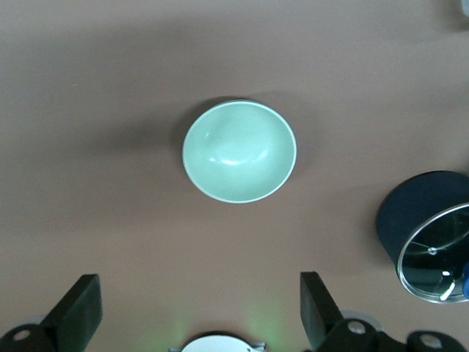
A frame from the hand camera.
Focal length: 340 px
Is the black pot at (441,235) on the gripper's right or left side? Pretty sure it's right.
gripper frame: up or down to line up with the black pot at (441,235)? Move down.
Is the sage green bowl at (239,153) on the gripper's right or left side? Pretty sure it's right.
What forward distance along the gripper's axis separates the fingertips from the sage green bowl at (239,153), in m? Approximately 0.294m.
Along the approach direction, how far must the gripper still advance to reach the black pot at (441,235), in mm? Roughly 291mm.
